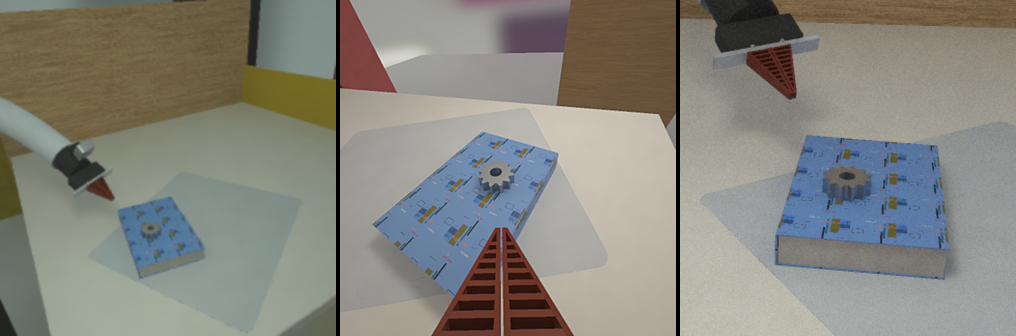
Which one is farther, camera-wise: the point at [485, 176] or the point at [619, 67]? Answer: My answer is the point at [619, 67].
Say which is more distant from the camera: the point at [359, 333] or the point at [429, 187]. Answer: The point at [429, 187] is further away.
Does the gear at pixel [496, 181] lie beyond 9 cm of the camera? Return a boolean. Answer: True
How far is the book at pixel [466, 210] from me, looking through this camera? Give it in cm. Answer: It's about 19.8 cm away.
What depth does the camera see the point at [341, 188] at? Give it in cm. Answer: That's 28.3 cm.
